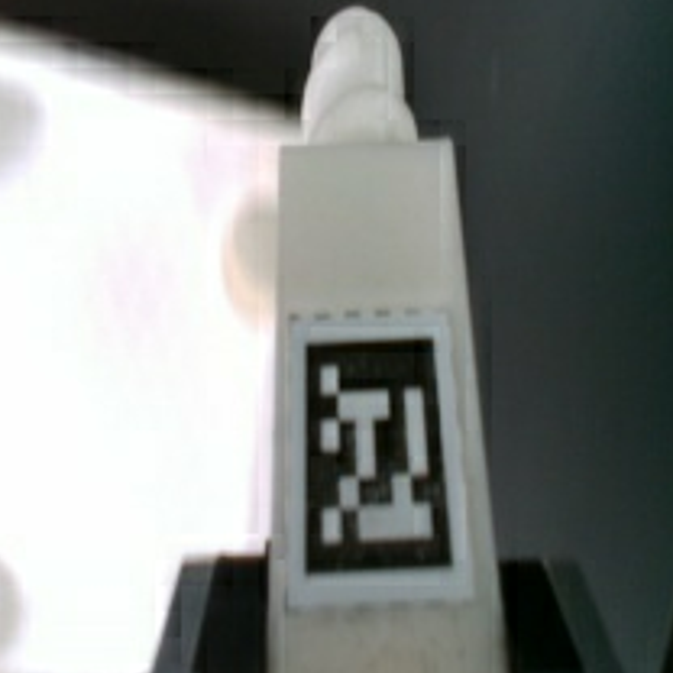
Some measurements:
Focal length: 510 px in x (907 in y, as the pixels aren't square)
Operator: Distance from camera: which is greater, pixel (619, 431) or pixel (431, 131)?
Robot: pixel (619, 431)
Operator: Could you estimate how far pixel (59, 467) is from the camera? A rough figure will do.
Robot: 19 cm
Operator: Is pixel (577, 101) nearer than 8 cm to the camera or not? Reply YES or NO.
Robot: NO
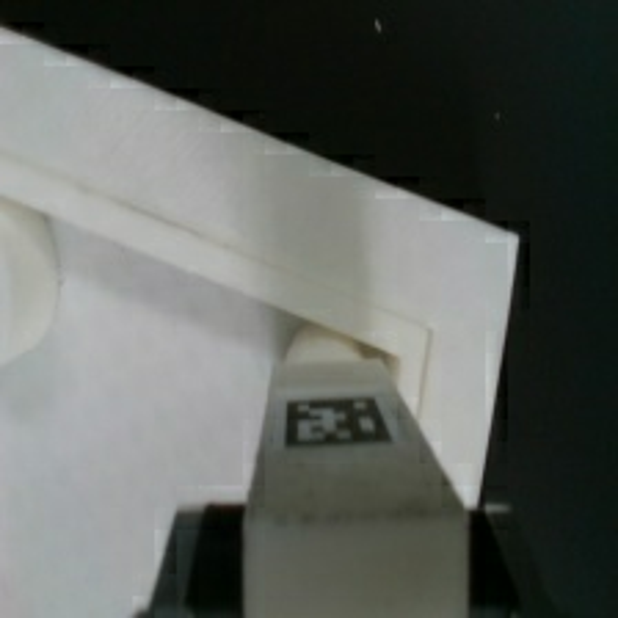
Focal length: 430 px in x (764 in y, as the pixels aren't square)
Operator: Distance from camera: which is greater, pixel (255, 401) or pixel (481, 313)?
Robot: pixel (255, 401)
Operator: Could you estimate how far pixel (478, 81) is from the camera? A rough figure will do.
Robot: 15 cm
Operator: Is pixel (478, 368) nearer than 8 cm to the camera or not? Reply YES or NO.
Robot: NO
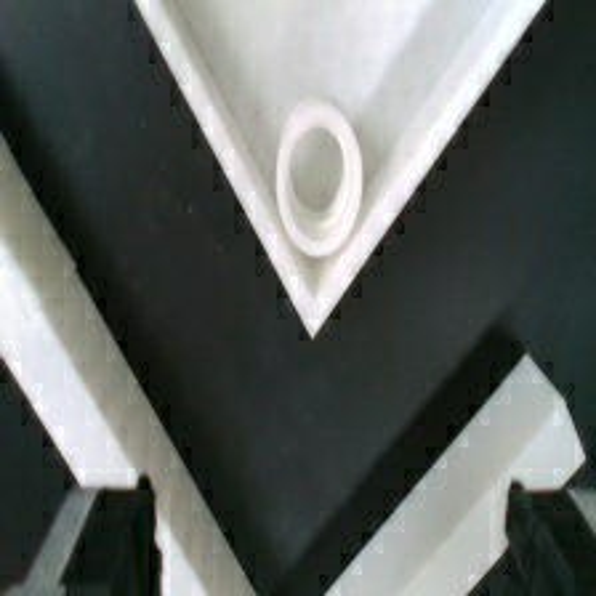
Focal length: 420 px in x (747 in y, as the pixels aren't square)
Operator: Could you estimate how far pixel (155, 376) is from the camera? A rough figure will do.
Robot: 20 cm
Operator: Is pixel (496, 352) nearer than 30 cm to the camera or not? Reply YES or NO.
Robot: YES
